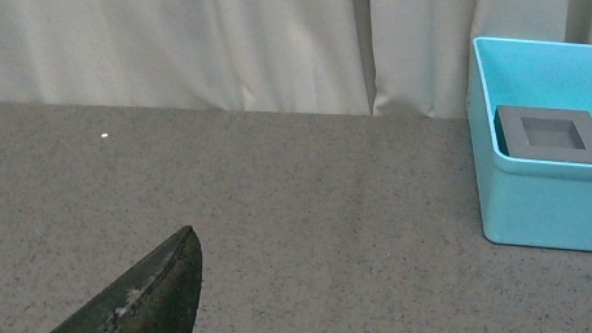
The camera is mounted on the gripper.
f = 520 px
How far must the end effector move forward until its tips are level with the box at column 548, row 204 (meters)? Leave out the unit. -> 0.270
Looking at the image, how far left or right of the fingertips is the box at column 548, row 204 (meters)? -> 0.147 right
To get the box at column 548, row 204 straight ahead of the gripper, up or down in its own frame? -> down
